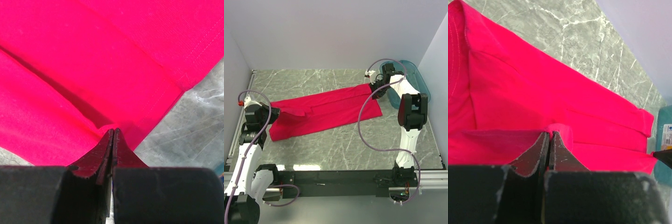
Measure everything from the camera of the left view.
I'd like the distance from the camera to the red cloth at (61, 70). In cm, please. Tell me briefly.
Roughly 17.6 cm from the viewpoint.
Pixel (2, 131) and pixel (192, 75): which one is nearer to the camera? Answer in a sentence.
Pixel (192, 75) is in front.
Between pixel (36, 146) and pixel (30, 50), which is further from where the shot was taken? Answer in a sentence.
Pixel (36, 146) is further away.
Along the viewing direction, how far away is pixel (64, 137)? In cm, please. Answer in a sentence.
Its depth is about 18.9 cm.
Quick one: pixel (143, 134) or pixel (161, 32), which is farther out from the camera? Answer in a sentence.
Pixel (143, 134) is farther.
